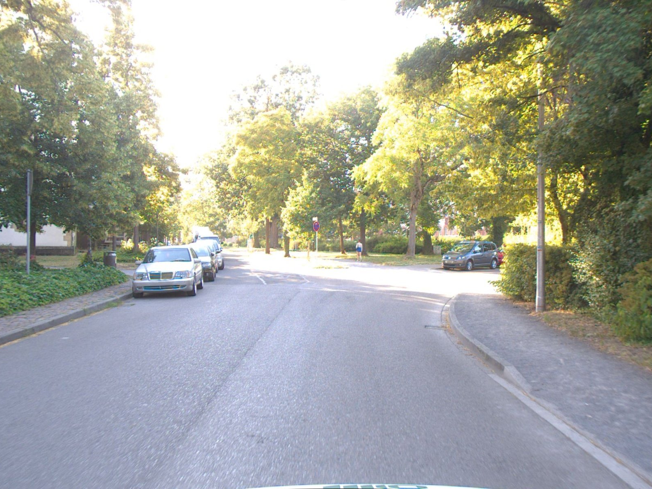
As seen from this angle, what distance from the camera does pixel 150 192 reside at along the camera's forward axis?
35741 millimetres

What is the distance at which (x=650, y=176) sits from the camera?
898 cm

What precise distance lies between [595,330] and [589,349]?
132 centimetres

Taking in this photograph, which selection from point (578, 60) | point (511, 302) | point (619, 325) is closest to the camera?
point (578, 60)

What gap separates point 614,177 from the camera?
11.2 m

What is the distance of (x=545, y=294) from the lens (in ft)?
45.8

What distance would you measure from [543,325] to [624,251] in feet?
6.01

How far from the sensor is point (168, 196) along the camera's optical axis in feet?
137

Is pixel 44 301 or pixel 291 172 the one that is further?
pixel 291 172

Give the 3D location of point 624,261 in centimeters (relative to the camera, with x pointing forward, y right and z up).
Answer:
(1113, 510, -28)

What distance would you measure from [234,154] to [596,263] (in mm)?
60560

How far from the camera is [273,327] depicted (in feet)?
38.9

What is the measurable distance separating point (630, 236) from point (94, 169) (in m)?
18.0

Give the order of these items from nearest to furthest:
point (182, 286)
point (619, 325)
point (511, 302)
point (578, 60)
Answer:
1. point (578, 60)
2. point (619, 325)
3. point (511, 302)
4. point (182, 286)

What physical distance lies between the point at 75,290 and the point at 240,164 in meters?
45.8

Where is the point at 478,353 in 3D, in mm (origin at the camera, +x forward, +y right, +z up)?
(9812, 2276, -1552)

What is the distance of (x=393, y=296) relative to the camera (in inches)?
778

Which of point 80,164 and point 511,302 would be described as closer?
point 511,302

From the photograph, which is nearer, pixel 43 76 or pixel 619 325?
pixel 619 325

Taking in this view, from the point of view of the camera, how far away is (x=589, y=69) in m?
7.42

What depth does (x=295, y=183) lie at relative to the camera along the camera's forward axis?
59.5 m

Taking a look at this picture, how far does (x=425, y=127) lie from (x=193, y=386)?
3642cm

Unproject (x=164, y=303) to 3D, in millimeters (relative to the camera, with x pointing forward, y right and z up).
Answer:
(17453, -4267, -1477)
